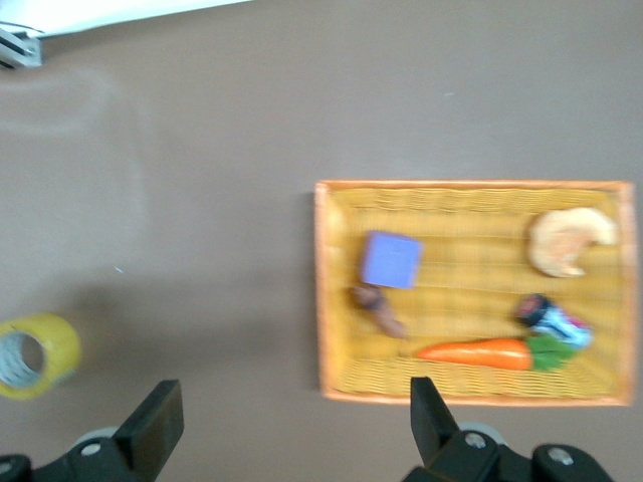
1. I'm curious how wide the block is.
~6.7 centimetres
2. How far is the brown basket near (x=476, y=273) from the block near (x=392, y=258)?
~14.4 centimetres
3. what depth is the tape near (x=23, y=382) at
~53.8 centimetres
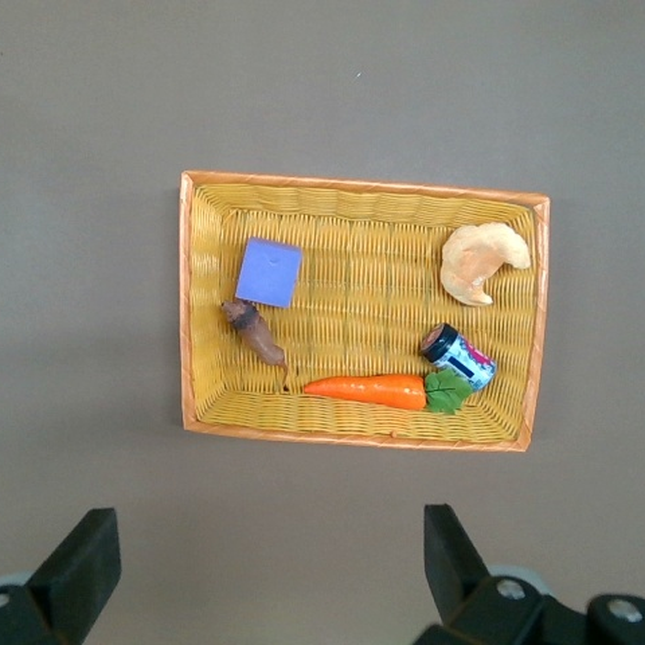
4. I'm curious how wide the yellow tray is.
~39.6 centimetres
5. How far is the yellow tray near (x=368, y=296) from the block near (x=270, y=262)?
~13.3 centimetres
6. what depth is the block at
~55.5 centimetres
